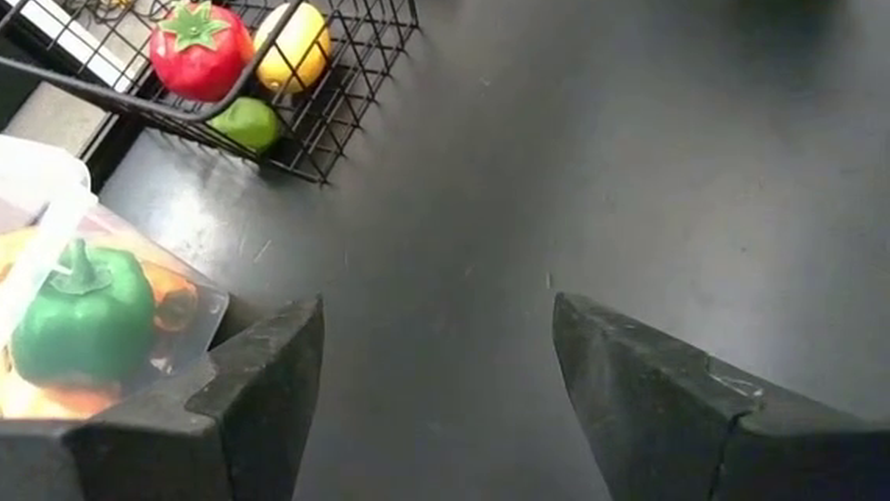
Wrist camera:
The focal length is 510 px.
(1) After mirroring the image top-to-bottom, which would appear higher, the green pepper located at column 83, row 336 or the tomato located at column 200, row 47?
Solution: the green pepper
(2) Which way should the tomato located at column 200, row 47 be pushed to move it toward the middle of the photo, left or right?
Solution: right
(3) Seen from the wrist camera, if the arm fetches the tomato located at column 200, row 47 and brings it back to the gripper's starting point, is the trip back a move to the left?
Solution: no
